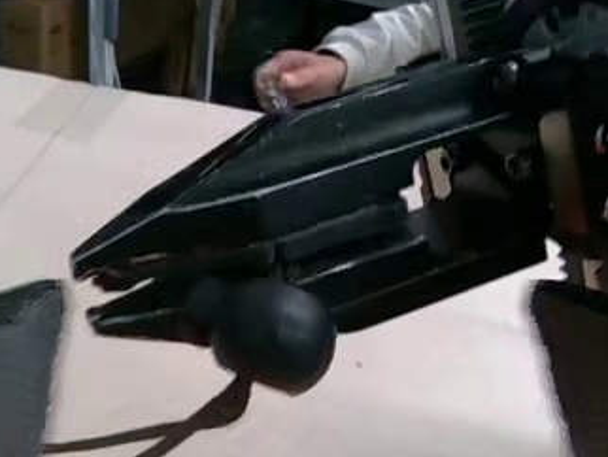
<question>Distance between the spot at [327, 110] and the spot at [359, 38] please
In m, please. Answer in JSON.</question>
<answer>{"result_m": 0.932}</answer>
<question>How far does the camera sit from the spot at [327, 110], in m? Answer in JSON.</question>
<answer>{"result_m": 0.116}</answer>
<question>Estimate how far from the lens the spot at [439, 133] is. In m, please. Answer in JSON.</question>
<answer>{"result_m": 0.119}</answer>
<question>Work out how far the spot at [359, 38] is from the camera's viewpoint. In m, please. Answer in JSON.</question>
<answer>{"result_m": 1.015}</answer>
